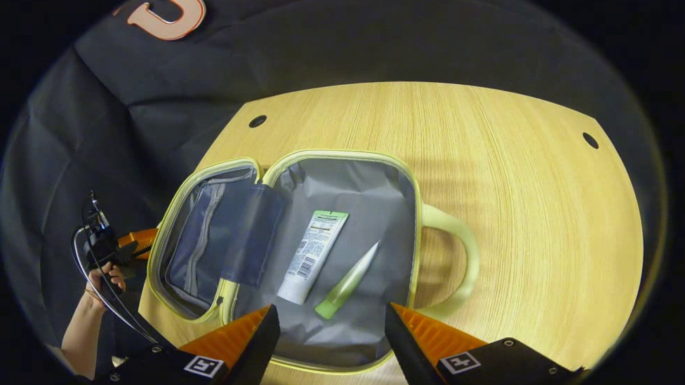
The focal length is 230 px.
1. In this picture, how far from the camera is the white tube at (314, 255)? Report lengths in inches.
11.2
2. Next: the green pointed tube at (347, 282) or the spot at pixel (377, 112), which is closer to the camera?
green pointed tube at (347, 282)
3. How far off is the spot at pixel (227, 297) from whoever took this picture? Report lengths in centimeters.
22.7
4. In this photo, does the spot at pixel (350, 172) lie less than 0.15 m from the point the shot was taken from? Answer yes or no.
no
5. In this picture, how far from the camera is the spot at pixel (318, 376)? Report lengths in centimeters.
20.3
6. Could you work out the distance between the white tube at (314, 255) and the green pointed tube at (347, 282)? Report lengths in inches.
2.4
